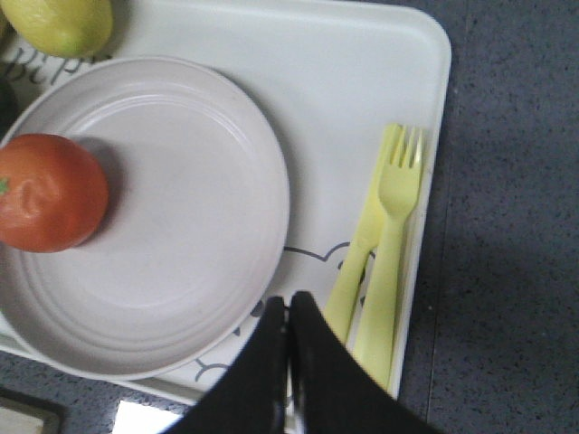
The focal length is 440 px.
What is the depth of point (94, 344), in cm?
27.4
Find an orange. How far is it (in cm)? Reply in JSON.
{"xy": [50, 192], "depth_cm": 24.5}
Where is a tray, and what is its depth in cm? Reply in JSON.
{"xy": [326, 81], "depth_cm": 29.8}
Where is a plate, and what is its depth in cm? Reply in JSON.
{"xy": [173, 227], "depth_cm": 28.9}
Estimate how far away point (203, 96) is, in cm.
30.8
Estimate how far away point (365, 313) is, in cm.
25.1
